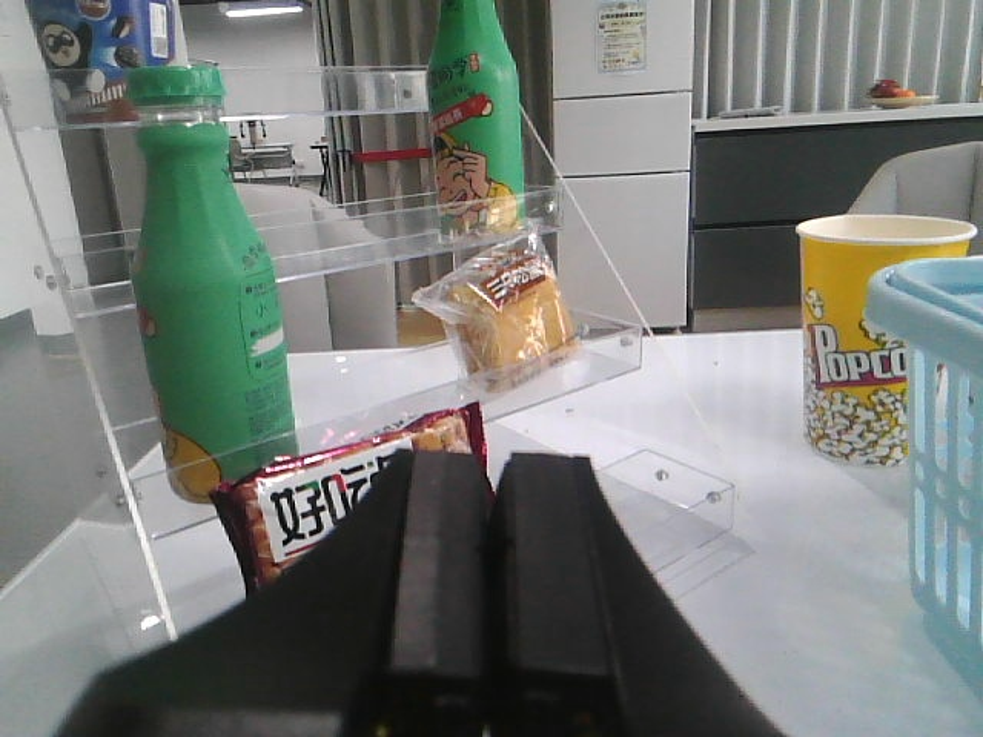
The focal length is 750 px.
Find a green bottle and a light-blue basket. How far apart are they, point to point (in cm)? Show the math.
Green bottle: at (203, 267), depth ≈ 34.7 cm
Light-blue basket: at (926, 300), depth ≈ 33.8 cm
Offset in the image plane ≈ 32.6 cm
Depth offset = 34.7 − 33.8 = 0.9 cm
Total distance = √(offset in the image plane² + depth offset²) = √(32.6² + 0.9²) = 32.6 cm
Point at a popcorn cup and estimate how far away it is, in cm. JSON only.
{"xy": [854, 361], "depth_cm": 55.9}
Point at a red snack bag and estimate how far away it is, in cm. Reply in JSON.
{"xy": [287, 505], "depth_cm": 34.2}
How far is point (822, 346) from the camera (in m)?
0.575
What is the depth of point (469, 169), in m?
0.523
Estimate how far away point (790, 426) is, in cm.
66.0
